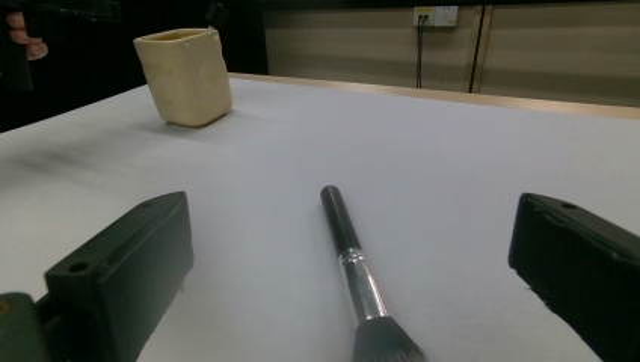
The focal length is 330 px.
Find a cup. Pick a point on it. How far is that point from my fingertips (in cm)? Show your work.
Where the fingertips would meet: pixel (345, 199), depth ≈ 11.2 cm
Cup: pixel (180, 52), depth ≈ 37.2 cm
Forward = object depth − fingertip depth = 37.2 − 11.2 = 26.0 cm
Right of the fingertips ≈ -16.7 cm
Down from the fingertips ≈ -15.3 cm
Total distance = √(forward² + right² + down²) = √(26.0² + (-16.7)² + (-15.3)²) = 34.5 cm
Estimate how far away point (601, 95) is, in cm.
125.3
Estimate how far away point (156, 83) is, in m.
0.404
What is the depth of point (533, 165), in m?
0.288
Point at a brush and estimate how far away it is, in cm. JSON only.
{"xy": [385, 344], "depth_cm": 14.1}
